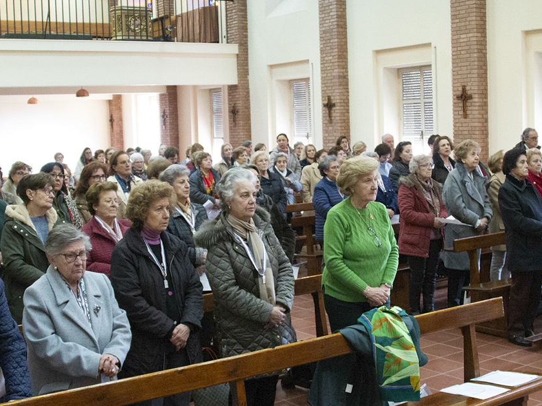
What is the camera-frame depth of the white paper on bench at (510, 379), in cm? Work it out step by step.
Edge pixels: (470, 380), (541, 377)
Actual size parallel to the image plane ~ 40.1 cm
Size in pixels = sqrt((541 - 470)**2 + (380 - 377)**2) = 71 px
Focal length ~ 770 px
Distance = focal length * actual size / size in pixels = 770 * 40.1 / 71 = 434.9 cm
